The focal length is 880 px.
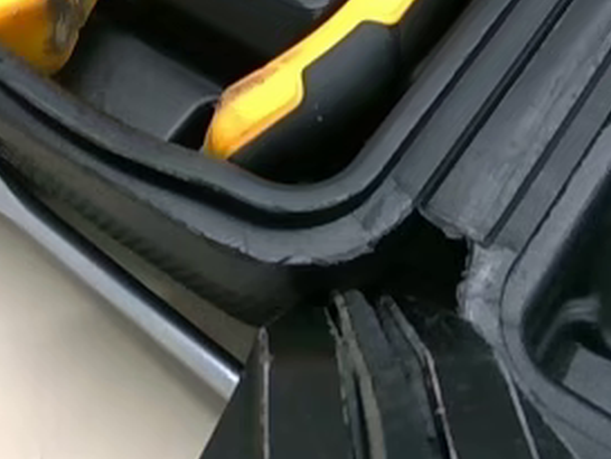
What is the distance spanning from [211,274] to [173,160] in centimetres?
1.5

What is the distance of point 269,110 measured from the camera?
0.330ft

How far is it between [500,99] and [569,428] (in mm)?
39

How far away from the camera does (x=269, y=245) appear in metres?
0.092

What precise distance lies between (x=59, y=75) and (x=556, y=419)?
74 mm

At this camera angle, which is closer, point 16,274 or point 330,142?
point 330,142

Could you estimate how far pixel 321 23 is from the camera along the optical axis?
0.110 meters

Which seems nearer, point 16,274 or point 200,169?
point 200,169

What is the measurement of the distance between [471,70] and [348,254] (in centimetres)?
2.9

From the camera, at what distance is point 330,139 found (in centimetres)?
10.4

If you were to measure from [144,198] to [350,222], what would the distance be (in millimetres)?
22

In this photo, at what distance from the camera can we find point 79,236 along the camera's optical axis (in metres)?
0.128

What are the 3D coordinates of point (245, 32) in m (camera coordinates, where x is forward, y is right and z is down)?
(0.114, -0.008, -0.025)

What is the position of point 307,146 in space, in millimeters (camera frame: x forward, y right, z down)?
(103, 0, -9)

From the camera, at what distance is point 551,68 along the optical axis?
0.106 meters

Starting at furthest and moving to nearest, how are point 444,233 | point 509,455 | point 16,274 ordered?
point 16,274, point 444,233, point 509,455

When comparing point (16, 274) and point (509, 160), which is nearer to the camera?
point (509, 160)

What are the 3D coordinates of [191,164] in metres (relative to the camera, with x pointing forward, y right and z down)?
(0.096, -0.012, -0.007)

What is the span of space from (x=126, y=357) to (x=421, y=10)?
6.1 centimetres

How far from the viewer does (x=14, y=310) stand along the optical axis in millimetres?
128

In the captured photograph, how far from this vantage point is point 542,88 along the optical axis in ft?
0.343

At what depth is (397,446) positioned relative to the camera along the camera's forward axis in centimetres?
6.3

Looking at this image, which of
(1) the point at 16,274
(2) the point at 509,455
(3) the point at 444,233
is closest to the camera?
(2) the point at 509,455
